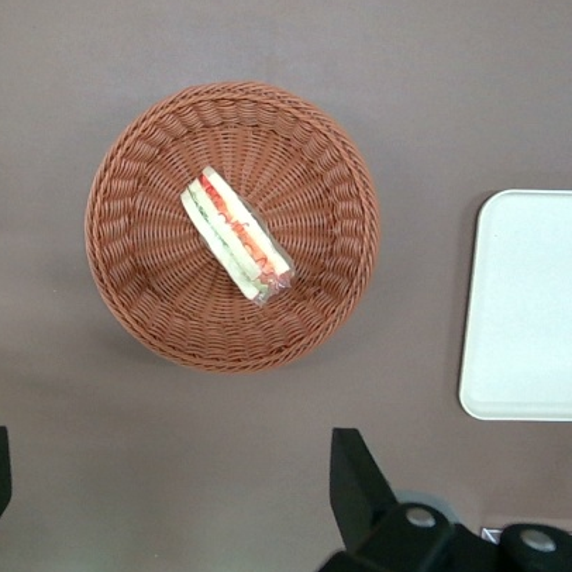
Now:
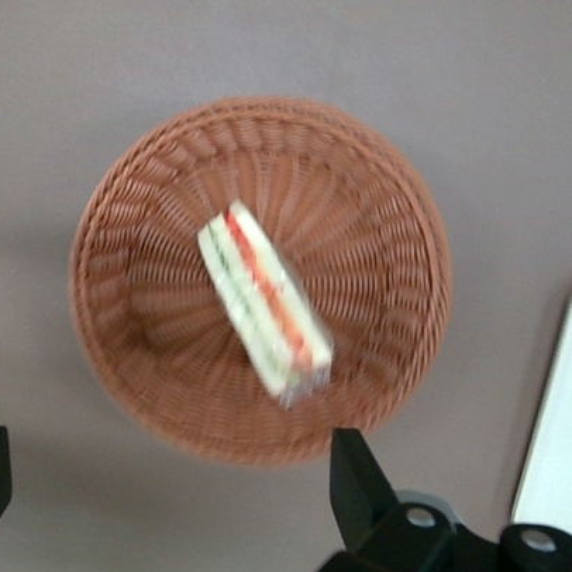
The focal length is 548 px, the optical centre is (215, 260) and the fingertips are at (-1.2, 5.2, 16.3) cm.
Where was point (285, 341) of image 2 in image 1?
[253, 261]
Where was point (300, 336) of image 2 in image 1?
[264, 255]
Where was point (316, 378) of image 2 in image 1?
[280, 284]
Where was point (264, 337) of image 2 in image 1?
[238, 261]
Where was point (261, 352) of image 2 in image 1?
[236, 272]
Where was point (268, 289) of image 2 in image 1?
[237, 226]
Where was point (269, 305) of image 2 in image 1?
[240, 237]
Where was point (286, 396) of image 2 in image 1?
[259, 299]
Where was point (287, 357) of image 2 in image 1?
[256, 272]
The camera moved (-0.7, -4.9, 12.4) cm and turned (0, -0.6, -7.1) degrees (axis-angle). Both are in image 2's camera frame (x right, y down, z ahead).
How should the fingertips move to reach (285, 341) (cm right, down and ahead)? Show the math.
Same point in image 1: (253, 261)
Lens distortion: small
With the camera's turn undone = (253, 261) rotated by (0, 0.6, 7.1) degrees = (258, 266)
Disparity in y = 266 − 341 = -75 px
Pixels from centre = 266 − 260 = 6 px
Depth = (focal length × move down − pixels from centre × move ahead) ÷ disparity = (548 × (-4.9) − 6 × 12.4) ÷ (-75) = (-2685.2 − 74.4) ÷ (-75) = -2759.6 ÷ (-75) = 36.8 cm
Right of the camera = (x − centre x) × depth ÷ focal length = (285 − 215) × 36.8 ÷ 548 = 4.7 cm
Down from the camera = (y − centre y) × depth ÷ focal length = (341 − 260) × 36.8 ÷ 548 = 5.4 cm
Offset = (right, down, depth) − fingertips = (4.7, 5.4, 36.8) − (-1.2, 5.2, 16.3) = (5.9, 0.2, 20.5) cm
Between the fingers? no
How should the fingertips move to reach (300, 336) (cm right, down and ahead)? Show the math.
Same point in image 1: (264, 255)
Lens distortion: small
With the camera's turn undone = (264, 255) rotated by (0, 0.6, 7.1) degrees = (270, 261)
Disparity in y = 261 − 336 = -75 px
Pixels from centre = 261 − 260 = 1 px
Depth = (focal length × move down − pixels from centre × move ahead) ÷ disparity = (548 × (-4.9) − 1 × 12.4) ÷ (-75) = (-2685.2 − 12.4) ÷ (-75) = -2697.6 ÷ (-75) = 36.0 cm
Right of the camera = (x − centre x) × depth ÷ focal length = (300 − 215) × 36.0 ÷ 548 = 5.6 cm
Down from the camera = (y − centre y) × depth ÷ focal length = (336 − 260) × 36.0 ÷ 548 = 5.0 cm
Offset = (right, down, depth) − fingertips = (5.6, 5.0, 36.0) − (-1.2, 5.2, 16.3) = (6.8, -0.2, 19.7) cm
Between the fingers? no
